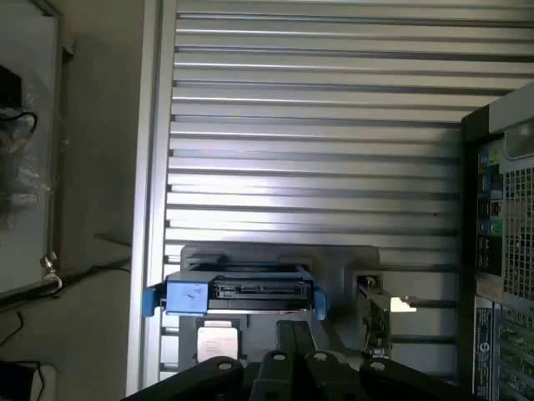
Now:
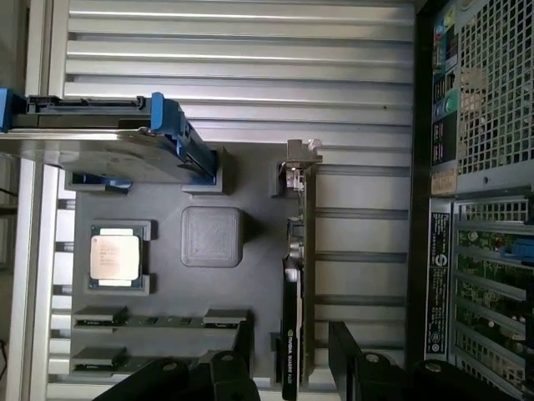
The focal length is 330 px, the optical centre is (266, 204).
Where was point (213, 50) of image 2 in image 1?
[291, 165]
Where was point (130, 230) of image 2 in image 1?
[229, 323]
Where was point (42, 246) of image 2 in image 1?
[150, 331]
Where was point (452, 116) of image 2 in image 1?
[497, 239]
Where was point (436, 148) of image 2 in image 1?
[481, 256]
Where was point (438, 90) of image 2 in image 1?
[482, 209]
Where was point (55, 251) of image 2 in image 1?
[161, 335]
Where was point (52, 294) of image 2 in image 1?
[160, 370]
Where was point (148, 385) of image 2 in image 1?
on the gripper
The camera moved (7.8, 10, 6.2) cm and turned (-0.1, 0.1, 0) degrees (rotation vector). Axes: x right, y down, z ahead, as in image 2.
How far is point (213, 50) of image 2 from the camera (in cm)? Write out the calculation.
Match in image 1: (291, 165)
Lens distortion: small
With the camera's turn undone = (291, 165) rotated by (0.1, -0.1, 0) degrees = (290, 164)
Shift in y = 164 - 50 = 114 px
Pixels from centre = 164 - 204 = -40 px
Depth = (focal length * move down - pixels from centre * move ahead) / shift = (330 * 10 - (-40) * 6.2) / 114 = (3300 - (-248)) / 114 = 3548 / 114 = 31.1 cm
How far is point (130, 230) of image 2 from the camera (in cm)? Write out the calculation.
Match in image 1: (229, 323)
Lens distortion: small
With the camera's turn undone = (229, 323) rotated by (0.1, -0.1, 0) degrees = (228, 322)
Shift in x = 228 - 130 = 98 px
Pixels from centre = 228 - 266 = -38 px
Depth = (focal length * move right - pixels from centre * move ahead) / shift = (330 * 7.8 - (-38) * 6.2) / 98 = (2574 - (-235.6)) / 98 = 2809.6 / 98 = 28.7 cm
